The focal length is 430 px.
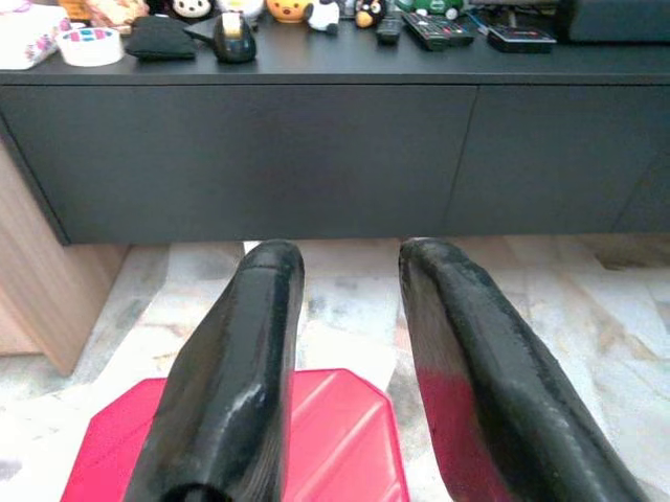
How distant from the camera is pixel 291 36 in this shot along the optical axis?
79.9 cm

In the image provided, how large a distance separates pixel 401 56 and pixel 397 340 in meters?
0.597

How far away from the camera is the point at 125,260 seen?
1157 millimetres

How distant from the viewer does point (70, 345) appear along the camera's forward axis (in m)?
0.892

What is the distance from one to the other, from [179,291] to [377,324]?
509mm

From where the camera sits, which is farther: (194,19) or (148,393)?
(194,19)

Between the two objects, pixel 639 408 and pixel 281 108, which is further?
pixel 639 408

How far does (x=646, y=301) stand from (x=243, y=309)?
1297 millimetres

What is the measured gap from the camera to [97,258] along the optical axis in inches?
39.64

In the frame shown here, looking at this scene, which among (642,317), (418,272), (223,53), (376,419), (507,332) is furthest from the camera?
(642,317)

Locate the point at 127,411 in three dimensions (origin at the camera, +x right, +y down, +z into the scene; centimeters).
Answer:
(-17.6, 14.5, 37.1)

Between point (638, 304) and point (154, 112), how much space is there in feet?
3.895

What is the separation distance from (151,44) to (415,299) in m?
0.755

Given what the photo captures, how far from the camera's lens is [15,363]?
915mm

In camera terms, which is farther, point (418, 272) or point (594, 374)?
point (594, 374)

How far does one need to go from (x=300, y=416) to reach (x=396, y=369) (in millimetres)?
579

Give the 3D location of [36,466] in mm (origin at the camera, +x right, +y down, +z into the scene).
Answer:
(-521, 395, 760)

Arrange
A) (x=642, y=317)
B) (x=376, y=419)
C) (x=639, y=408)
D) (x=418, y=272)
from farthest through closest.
(x=642, y=317)
(x=639, y=408)
(x=376, y=419)
(x=418, y=272)

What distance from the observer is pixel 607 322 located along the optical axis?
1005 mm

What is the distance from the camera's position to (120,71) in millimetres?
654

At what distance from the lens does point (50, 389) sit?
87.0 centimetres

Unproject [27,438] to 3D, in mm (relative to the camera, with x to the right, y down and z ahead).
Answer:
(-562, 361, 795)

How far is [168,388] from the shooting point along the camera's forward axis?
6.1 cm
